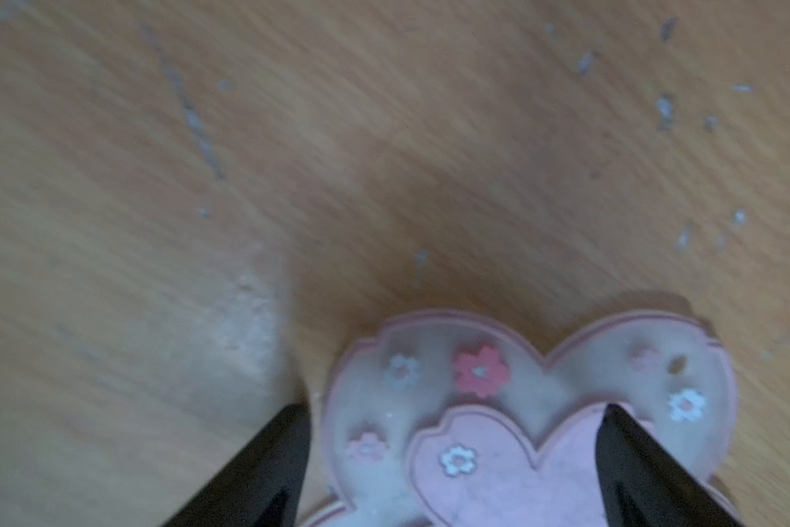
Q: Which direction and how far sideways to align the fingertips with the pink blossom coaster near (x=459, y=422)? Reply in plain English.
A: Close to 0.7 centimetres right.
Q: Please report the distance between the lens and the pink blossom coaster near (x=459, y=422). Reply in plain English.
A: The camera is 10.6 centimetres from the pink blossom coaster near (x=459, y=422).
